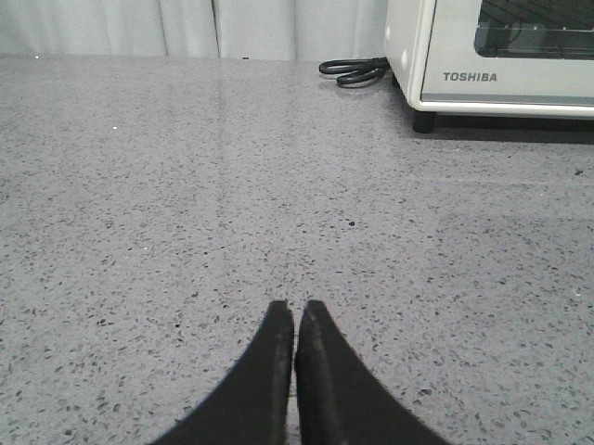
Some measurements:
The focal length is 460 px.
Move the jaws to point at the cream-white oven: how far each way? 146 mm right, 53 mm up
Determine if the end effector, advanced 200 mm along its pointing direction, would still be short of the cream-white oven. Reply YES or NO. YES
